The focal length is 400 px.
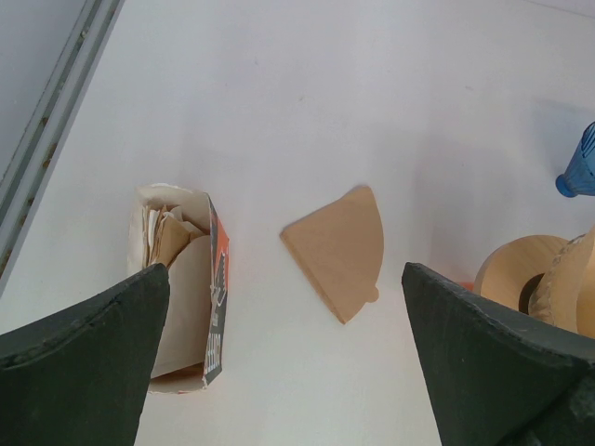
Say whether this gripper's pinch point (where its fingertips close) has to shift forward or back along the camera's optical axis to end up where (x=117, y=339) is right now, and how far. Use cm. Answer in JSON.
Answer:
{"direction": "back", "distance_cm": 4.6}

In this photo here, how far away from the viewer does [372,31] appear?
52.6 centimetres

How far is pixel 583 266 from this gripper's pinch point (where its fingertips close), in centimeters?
18.4

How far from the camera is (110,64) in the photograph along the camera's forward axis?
1.505 ft

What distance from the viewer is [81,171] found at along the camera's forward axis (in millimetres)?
416

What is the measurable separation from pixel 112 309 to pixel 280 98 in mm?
412

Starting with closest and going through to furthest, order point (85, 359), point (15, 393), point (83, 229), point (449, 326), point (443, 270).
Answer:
point (15, 393) < point (85, 359) < point (449, 326) < point (83, 229) < point (443, 270)

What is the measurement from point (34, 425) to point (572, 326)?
0.249m

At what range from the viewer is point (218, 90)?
468 millimetres

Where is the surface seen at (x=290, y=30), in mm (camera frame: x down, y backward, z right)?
(-246, -509, -9)

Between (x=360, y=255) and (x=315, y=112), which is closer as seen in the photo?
(x=360, y=255)

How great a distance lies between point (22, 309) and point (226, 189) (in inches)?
8.92

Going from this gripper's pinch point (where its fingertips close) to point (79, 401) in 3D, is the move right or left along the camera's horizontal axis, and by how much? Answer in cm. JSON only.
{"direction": "left", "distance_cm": 4.3}

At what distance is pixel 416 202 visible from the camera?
459 mm

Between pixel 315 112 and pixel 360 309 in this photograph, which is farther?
pixel 315 112

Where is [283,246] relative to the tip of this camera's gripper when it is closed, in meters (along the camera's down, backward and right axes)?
(0.007, -0.272, -0.011)

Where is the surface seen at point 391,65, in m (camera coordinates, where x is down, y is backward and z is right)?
(-0.202, -0.514, 0.121)

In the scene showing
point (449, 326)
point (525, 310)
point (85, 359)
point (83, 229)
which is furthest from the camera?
point (83, 229)

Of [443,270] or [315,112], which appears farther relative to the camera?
[315,112]

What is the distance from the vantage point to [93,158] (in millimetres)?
422

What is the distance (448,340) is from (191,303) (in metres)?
0.227

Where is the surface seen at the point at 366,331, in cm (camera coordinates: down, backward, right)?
(11.0, -40.7, 7.0)

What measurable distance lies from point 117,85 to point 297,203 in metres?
0.248

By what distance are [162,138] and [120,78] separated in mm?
93

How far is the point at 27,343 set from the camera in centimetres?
7.5

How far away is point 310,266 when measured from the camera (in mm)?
417

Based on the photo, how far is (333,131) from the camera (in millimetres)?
472
